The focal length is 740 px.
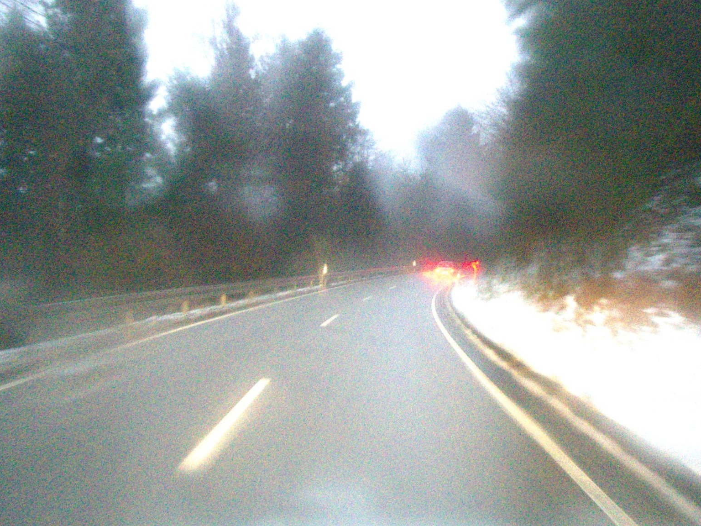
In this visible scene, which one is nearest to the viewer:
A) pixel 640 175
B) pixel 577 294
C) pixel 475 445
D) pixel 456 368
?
pixel 475 445

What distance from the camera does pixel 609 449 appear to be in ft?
21.1

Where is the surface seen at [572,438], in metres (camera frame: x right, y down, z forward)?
(2.00, 1.51, 6.59)

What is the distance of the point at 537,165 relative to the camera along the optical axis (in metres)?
39.3

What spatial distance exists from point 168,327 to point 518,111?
25847 mm

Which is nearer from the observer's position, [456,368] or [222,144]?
[456,368]

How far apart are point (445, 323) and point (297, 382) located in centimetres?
1021

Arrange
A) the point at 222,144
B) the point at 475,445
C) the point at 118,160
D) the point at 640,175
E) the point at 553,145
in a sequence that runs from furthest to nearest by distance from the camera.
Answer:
1. the point at 118,160
2. the point at 222,144
3. the point at 553,145
4. the point at 640,175
5. the point at 475,445

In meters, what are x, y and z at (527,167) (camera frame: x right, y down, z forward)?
(9.19, -4.73, 37.77)

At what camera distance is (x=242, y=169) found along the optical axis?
147ft

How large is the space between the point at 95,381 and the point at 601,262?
454 inches

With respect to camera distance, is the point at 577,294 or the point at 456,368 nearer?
the point at 456,368

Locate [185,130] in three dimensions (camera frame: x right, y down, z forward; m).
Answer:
(-9.92, -7.64, 45.07)

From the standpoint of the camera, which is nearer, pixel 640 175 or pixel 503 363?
pixel 503 363

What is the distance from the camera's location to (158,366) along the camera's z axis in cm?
1083

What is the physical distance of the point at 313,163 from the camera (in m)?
60.0

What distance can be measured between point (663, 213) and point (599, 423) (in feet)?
34.8

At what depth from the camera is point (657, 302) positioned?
1263 cm

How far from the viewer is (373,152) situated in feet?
233

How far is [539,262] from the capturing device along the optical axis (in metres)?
23.7

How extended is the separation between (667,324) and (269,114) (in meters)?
35.8

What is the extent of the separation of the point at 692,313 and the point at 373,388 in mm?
5842

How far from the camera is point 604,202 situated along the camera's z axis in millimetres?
19504
